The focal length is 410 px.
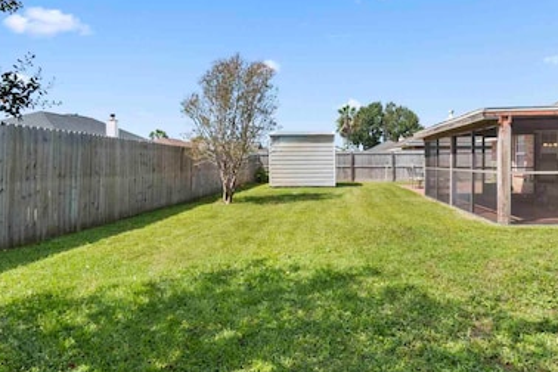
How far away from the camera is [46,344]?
3.50 metres

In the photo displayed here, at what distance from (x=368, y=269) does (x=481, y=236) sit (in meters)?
3.17

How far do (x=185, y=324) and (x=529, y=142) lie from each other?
1548cm

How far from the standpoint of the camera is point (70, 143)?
8.60 m

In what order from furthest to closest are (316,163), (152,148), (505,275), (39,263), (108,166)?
(316,163) > (152,148) > (108,166) > (39,263) > (505,275)

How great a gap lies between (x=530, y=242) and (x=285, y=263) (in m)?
4.22

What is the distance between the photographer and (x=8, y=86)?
10.4ft

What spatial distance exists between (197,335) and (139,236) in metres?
4.83

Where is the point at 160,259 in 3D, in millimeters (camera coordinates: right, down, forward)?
(-1633, 1021, 6225)

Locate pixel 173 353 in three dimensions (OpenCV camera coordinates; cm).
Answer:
(-75, 123, 326)

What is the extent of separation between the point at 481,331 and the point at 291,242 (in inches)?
159

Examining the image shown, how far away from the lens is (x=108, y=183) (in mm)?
10029

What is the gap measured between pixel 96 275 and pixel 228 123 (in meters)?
8.42

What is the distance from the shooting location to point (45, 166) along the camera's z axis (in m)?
7.89

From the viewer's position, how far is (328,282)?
4810 millimetres

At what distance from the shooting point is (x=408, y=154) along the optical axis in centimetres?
2432

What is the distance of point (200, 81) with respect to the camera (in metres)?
13.2

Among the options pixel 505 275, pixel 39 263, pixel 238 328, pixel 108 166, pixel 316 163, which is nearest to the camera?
pixel 238 328

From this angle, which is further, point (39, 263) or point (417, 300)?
point (39, 263)

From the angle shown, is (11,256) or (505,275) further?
(11,256)

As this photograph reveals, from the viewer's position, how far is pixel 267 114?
13462 mm

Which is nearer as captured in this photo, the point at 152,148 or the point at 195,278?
the point at 195,278

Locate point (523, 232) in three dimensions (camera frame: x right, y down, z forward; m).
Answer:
(4.75, 0.90, 7.52)
